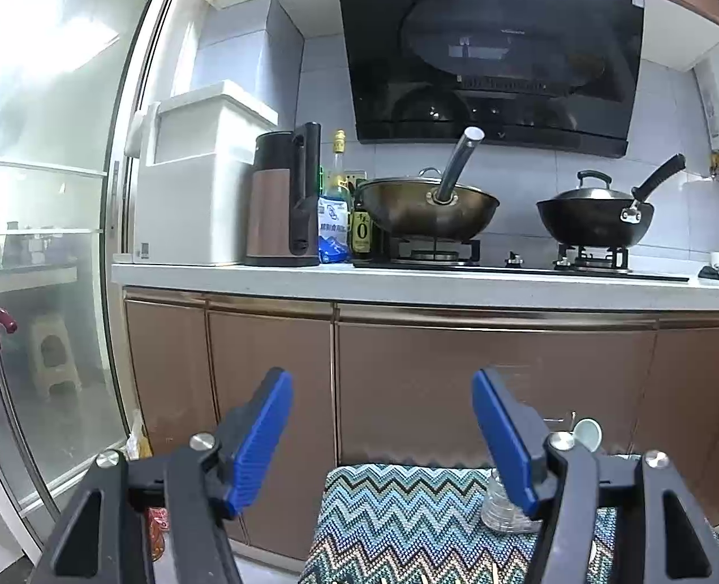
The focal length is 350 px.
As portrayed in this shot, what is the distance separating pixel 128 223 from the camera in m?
0.847

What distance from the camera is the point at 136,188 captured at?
0.638 metres

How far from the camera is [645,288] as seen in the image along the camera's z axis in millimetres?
428

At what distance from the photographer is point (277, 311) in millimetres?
584

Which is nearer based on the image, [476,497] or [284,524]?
[476,497]

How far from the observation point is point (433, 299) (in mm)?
515

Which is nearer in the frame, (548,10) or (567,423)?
(567,423)

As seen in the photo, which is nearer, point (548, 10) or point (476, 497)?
point (476, 497)

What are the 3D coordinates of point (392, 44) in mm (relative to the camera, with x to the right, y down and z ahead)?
(79, -664, 759)

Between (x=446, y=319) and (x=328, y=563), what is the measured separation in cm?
38.9

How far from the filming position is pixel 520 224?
100.0 centimetres

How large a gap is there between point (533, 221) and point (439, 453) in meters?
0.786

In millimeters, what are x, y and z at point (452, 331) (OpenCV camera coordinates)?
(143, 61, 519)

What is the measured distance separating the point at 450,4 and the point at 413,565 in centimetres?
111.5

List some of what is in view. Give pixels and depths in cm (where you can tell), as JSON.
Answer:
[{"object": "glass sliding door", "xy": [48, 239]}, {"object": "holder", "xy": [501, 511], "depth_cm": 36.6}]

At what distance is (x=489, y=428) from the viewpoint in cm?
9.4

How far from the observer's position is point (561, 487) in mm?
59

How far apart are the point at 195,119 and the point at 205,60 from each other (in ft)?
1.502
